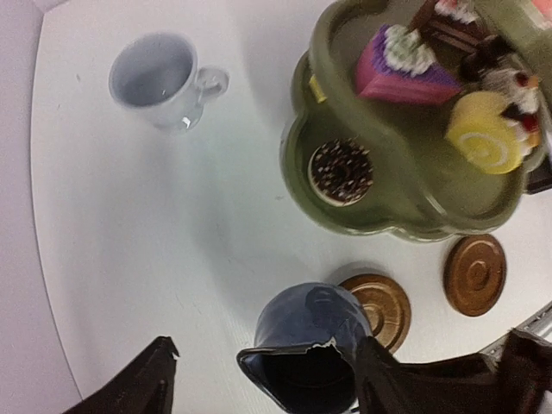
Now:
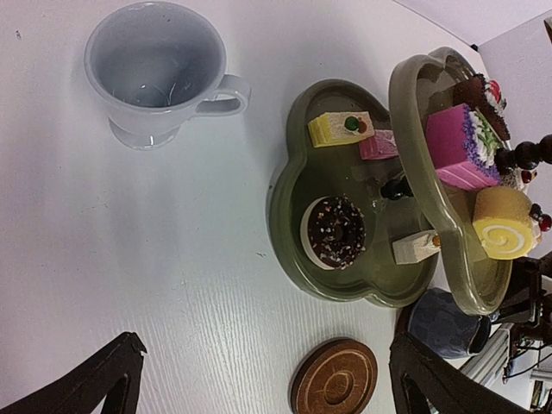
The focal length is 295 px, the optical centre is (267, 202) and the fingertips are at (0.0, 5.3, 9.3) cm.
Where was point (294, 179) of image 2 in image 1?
[297, 132]
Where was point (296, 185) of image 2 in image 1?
[301, 137]
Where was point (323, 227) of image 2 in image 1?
[322, 167]
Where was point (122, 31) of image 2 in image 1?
[129, 64]
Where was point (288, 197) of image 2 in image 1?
[293, 148]
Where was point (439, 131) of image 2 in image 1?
[365, 57]
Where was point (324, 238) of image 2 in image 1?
[323, 176]
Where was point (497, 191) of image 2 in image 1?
[467, 97]
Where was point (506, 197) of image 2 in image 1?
[474, 101]
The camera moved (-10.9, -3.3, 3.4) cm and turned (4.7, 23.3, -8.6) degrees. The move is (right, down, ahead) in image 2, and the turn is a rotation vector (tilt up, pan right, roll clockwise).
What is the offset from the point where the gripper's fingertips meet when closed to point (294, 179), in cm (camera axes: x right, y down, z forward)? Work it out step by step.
In image 1: (297, 132)
Lens distortion: small
Without the rotation = (297, 132) rotated by (-4.7, -23.3, 8.6) degrees = (184, 151)
Parallax in x = 184 - 294 = -110 px
Pixels from centre = 184 - 267 = -83 px
Depth = (focal length * move right - pixels from centre * move ahead) / parallax = (295 * (-10.9) - (-83) * 3.4) / (-110) = (-3215.5 - (-282.2)) / (-110) = -2933.3 / (-110) = 26.7 cm
Right of the camera = (x - centre x) * depth / focal length = (294 - 267) * 26.7 / 295 = 2.4 cm
Down from the camera = (y - centre y) * depth / focal length = (179 - 202) * 26.7 / 295 = -2.1 cm
Offset = (right, down, depth) - fingertips = (2.4, -2.1, 26.7) - (0.0, 5.3, 9.3) = (2.4, -7.4, 17.4) cm
Between the fingers? no
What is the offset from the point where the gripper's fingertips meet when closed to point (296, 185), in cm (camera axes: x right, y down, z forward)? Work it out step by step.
In image 1: (301, 137)
Lens distortion: small
Without the rotation = (301, 137) rotated by (-4.7, -23.3, 8.6) degrees = (187, 157)
Parallax in x = 187 - 296 = -109 px
Pixels from centre = 187 - 267 = -80 px
Depth = (focal length * move right - pixels from centre * move ahead) / parallax = (295 * (-10.9) - (-80) * 3.4) / (-109) = (-3215.5 - (-272)) / (-109) = -2943.5 / (-109) = 27.0 cm
Right of the camera = (x - centre x) * depth / focal length = (296 - 267) * 27.0 / 295 = 2.7 cm
Down from the camera = (y - centre y) * depth / focal length = (185 - 202) * 27.0 / 295 = -1.6 cm
Offset = (right, down, depth) - fingertips = (2.7, -1.6, 27.0) - (0.0, 5.3, 9.3) = (2.7, -6.9, 17.7) cm
Between the fingers? no
